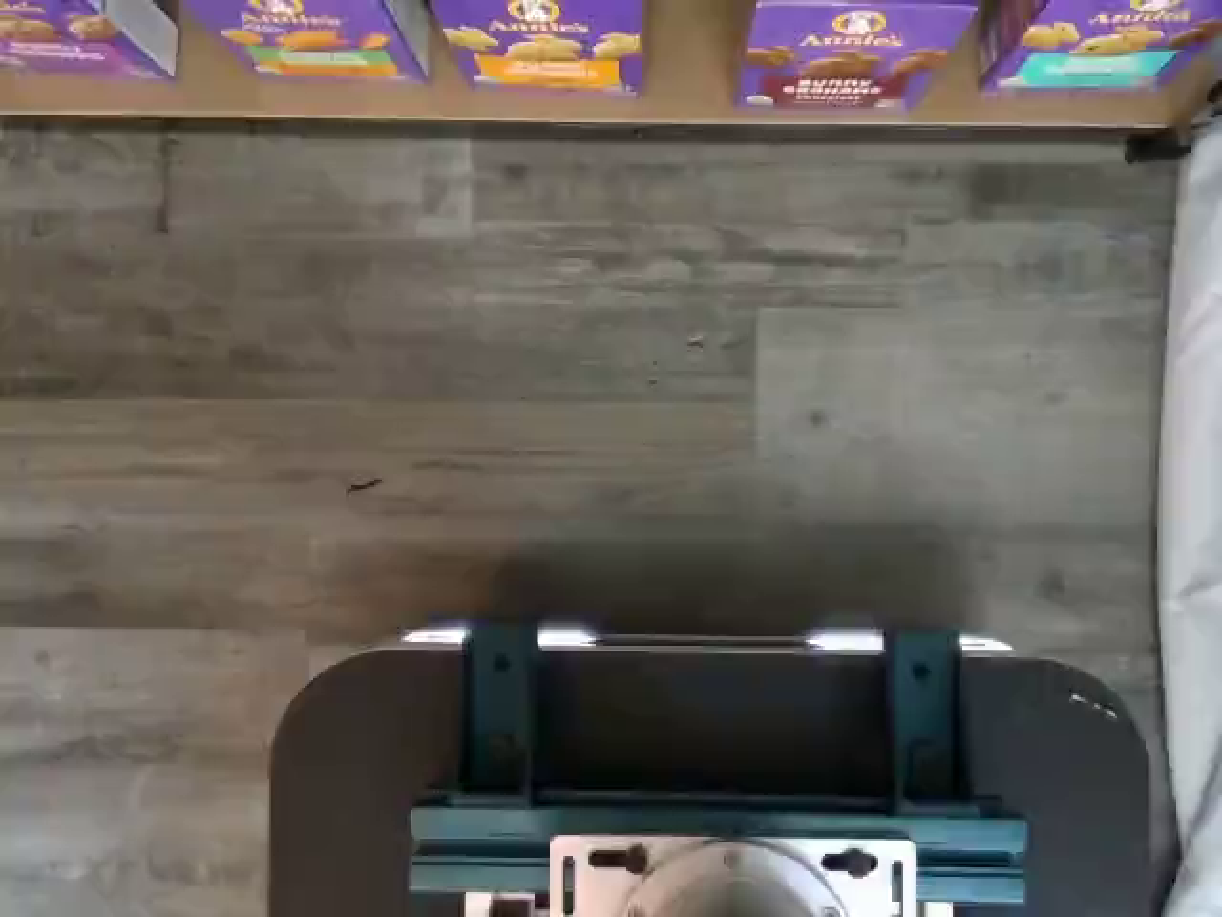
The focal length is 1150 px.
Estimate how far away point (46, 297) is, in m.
1.013
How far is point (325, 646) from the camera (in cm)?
100.8
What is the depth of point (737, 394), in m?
0.997
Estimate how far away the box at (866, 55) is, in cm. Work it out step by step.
True span ≈ 13.9 cm
Edge pixels: (747, 55), (949, 55)
Span in the image = 949 - 747 = 202 px
Depth = focal length × true span / span in the image = 1150 × 13.9 / 202 = 79.1 cm
